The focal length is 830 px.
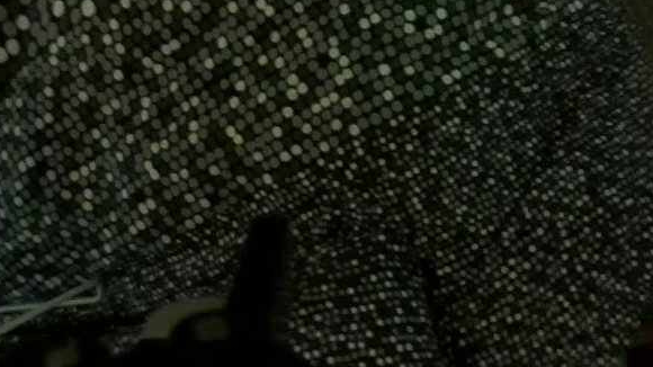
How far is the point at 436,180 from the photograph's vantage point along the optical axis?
61.6 centimetres

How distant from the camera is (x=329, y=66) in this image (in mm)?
598

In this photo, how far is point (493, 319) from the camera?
634mm

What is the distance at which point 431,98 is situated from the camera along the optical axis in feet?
1.989

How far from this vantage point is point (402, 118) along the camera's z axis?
23.86 inches

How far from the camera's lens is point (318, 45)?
1.959 feet

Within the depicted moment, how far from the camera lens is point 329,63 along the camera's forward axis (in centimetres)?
59.8

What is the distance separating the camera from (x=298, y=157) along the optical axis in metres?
0.611

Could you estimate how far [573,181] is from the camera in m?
0.641
